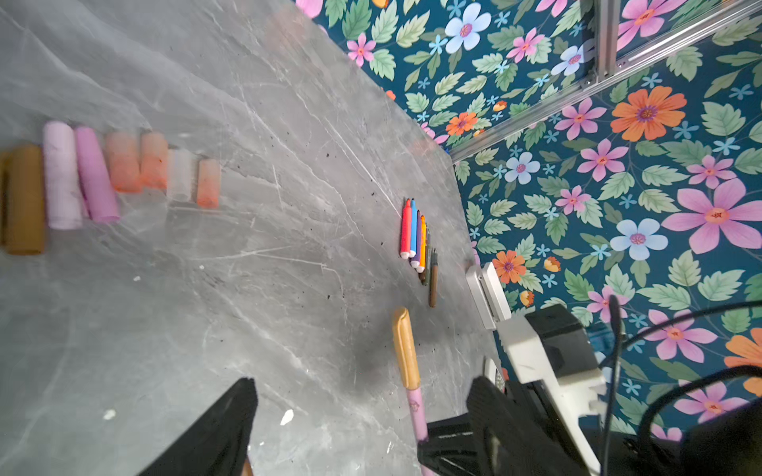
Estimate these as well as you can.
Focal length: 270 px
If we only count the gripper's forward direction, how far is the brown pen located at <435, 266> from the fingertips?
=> 37.9 centimetres
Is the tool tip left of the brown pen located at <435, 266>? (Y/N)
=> Y
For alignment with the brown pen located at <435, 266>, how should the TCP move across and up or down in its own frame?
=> right by 14.0 centimetres / down by 18.6 centimetres
